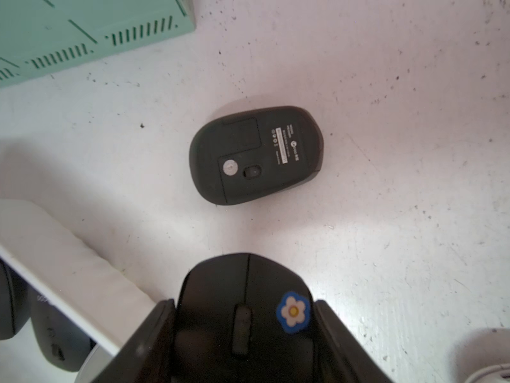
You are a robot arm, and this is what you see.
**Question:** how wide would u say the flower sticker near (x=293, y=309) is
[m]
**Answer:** 0.012 metres

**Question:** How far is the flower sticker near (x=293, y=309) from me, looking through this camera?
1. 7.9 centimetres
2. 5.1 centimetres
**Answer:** 1

